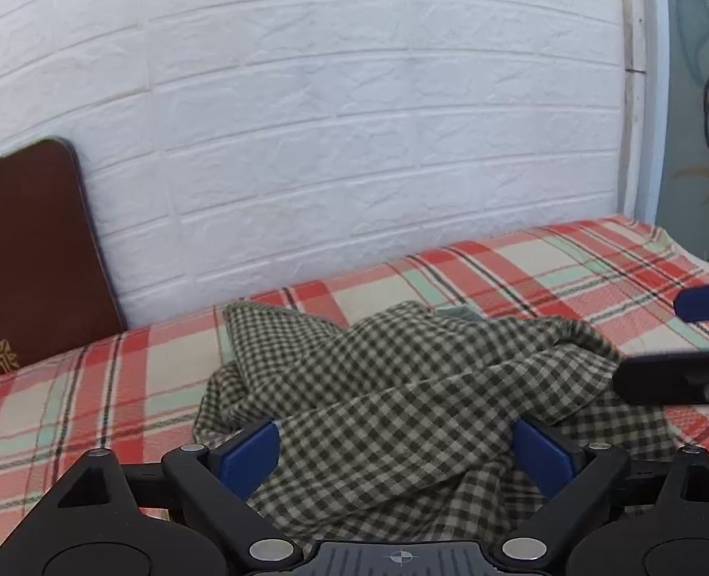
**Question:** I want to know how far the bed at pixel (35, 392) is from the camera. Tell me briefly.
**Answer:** Relative to the camera, the bed at pixel (35, 392) sits at a depth of 36.6 centimetres.

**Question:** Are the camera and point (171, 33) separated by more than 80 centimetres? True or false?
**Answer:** False

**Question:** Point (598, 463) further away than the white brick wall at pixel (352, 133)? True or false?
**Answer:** False

